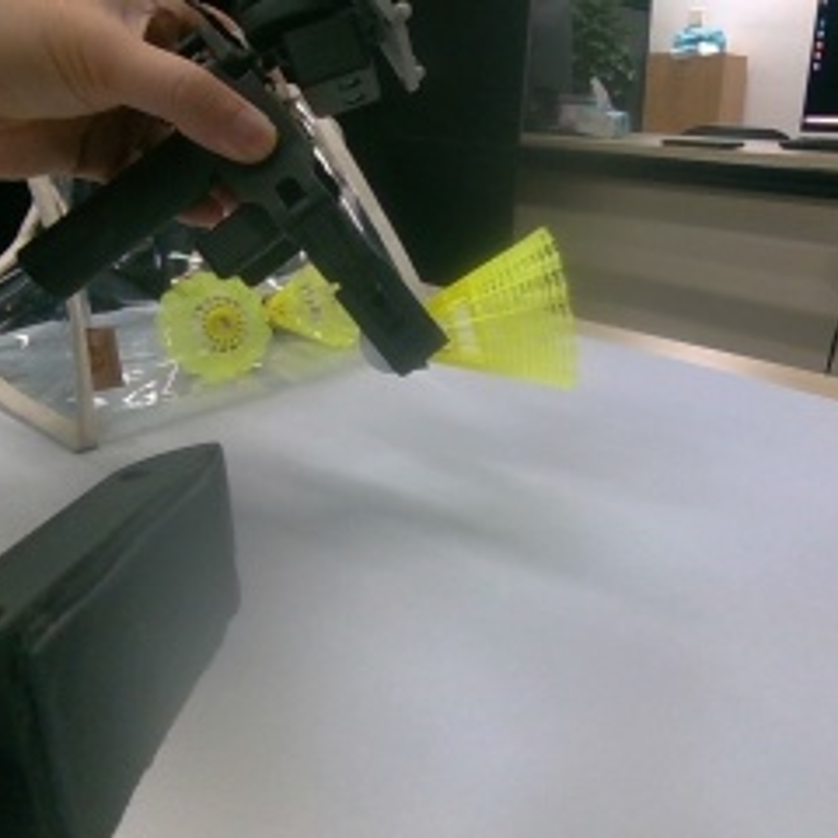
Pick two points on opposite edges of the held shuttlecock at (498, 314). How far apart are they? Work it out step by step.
Real span: about 5.2 cm
Endpoints: (436, 323), (568, 305)
Span in the image = sqrt((568 - 436)^2 + (323 - 305)^2) = 133 px
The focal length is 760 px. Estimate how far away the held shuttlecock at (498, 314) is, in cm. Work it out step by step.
Depth = focal length * real span / span in the image = 760 * 5.2 / 133 = 29.7 cm
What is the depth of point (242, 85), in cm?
25.2
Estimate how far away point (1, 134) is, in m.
0.26
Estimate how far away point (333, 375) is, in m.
0.47
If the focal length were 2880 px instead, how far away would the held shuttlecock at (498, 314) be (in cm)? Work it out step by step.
Depth = focal length * real span / span in the image = 2880 * 5.2 / 133 = 112.6 cm
